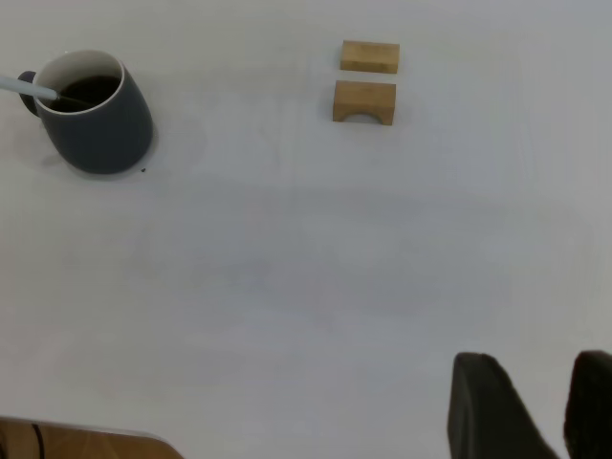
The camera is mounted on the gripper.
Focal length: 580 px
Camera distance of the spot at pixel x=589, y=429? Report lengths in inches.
Around 4.7 in
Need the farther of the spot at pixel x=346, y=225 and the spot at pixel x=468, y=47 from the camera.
The spot at pixel x=468, y=47
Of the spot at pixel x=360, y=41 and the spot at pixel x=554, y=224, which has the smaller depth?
The spot at pixel x=554, y=224
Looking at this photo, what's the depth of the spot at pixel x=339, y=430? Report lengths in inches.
Around 17.4 in
